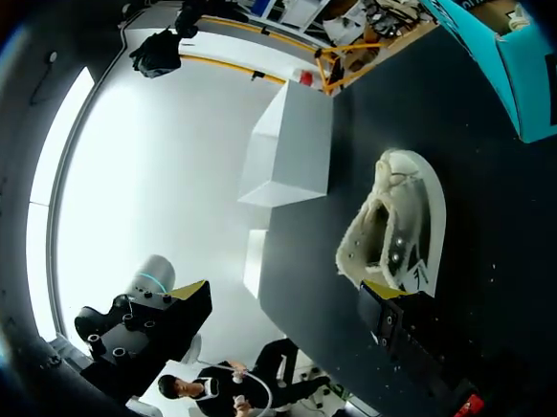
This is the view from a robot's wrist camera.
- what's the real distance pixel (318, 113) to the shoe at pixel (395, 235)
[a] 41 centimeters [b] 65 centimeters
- a
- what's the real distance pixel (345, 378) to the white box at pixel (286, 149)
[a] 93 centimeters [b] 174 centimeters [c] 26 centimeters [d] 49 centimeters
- d
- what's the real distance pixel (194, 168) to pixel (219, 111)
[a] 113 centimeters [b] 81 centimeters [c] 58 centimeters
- c
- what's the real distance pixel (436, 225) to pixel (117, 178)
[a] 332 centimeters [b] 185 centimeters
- b
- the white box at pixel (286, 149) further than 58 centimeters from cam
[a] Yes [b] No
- b
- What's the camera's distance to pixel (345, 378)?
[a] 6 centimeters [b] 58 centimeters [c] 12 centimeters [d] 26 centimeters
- d
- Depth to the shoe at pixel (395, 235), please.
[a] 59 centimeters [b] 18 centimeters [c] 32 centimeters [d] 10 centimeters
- b
